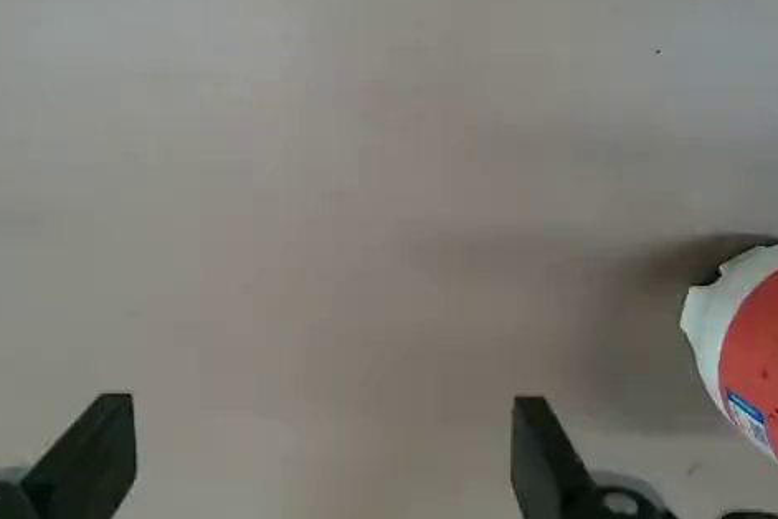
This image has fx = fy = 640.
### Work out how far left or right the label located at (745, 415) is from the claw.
11.3 in to the right

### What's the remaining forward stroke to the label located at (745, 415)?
11.9 in

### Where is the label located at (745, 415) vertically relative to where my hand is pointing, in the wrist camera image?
5.9 in down

